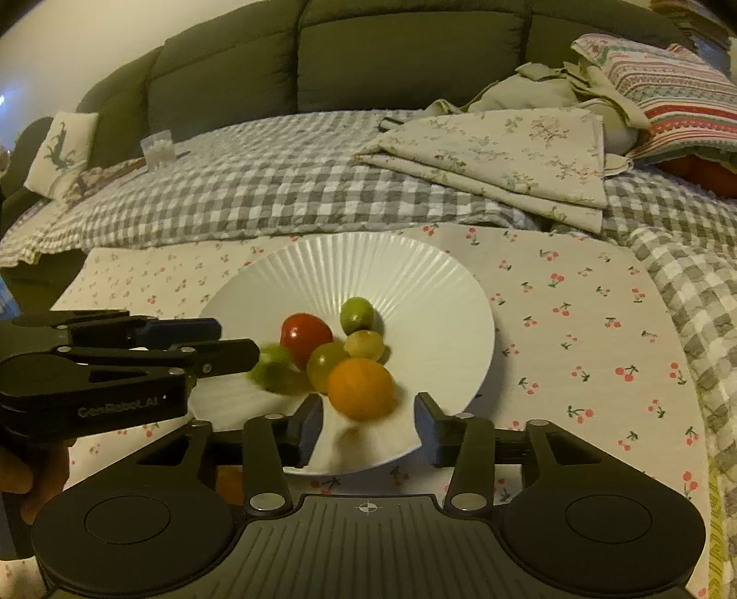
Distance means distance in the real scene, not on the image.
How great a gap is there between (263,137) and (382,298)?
1.731ft

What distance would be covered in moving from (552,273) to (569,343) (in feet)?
0.259

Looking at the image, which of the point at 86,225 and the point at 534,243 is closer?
the point at 534,243

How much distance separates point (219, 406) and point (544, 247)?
11.76 inches

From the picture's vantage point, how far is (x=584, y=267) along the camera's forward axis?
0.264 m

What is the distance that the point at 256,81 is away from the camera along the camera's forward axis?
746mm

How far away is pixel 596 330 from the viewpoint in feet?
0.717

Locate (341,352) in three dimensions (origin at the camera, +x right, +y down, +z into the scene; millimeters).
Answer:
(-18, 22, 219)

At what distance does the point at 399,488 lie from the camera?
0.177 m

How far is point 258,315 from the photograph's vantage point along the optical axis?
267 mm

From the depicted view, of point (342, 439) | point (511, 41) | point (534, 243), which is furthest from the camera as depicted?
point (511, 41)

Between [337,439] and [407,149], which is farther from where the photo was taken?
[407,149]

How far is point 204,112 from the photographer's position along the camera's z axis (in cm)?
80.6

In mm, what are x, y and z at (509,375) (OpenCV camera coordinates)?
(96, 39, 220)

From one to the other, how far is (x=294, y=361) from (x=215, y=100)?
95.5 centimetres

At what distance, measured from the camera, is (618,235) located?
0.294 metres

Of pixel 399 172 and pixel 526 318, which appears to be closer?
pixel 526 318

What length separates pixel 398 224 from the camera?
0.346 metres

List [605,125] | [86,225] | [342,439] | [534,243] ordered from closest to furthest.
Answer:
[342,439] → [534,243] → [605,125] → [86,225]

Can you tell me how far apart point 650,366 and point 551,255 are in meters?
0.141

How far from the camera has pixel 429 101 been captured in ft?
2.172

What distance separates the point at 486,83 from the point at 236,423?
79.1cm

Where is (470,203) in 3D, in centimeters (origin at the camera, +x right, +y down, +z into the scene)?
(10.4, -11.8, 33.1)
